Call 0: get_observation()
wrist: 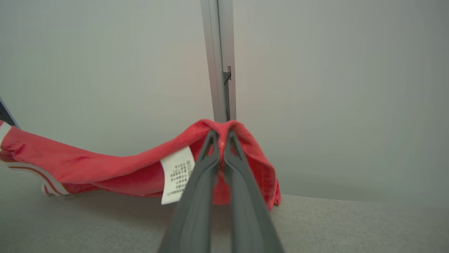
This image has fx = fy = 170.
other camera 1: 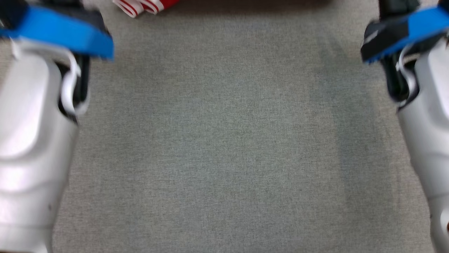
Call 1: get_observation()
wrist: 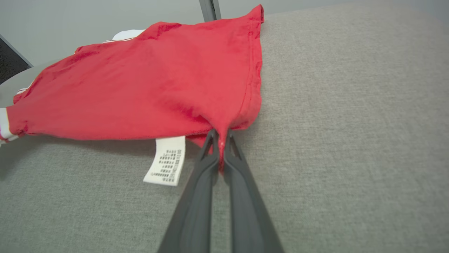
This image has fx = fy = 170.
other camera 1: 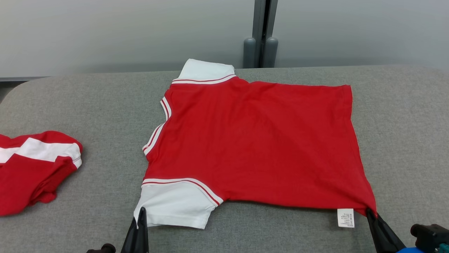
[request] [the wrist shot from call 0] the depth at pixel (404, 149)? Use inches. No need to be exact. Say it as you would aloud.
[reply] sixteen inches
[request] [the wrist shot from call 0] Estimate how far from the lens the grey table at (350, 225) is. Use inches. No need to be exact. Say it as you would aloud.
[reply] nine inches
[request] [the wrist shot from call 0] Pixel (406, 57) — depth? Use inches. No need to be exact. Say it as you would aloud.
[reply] thirteen inches
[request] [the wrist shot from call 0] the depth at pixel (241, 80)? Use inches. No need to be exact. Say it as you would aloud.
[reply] sixteen inches
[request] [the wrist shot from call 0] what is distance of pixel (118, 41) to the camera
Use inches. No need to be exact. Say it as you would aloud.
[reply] seventeen inches
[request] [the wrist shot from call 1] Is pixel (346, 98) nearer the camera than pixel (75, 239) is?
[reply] nope
